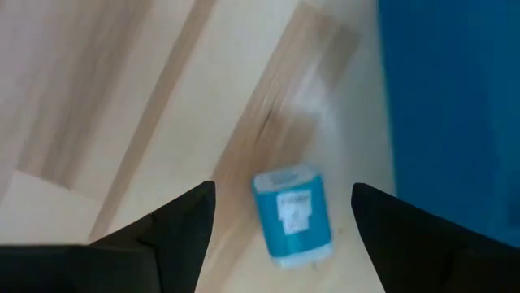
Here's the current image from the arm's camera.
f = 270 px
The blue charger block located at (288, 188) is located 0.3 inches from the end effector's fingertips.
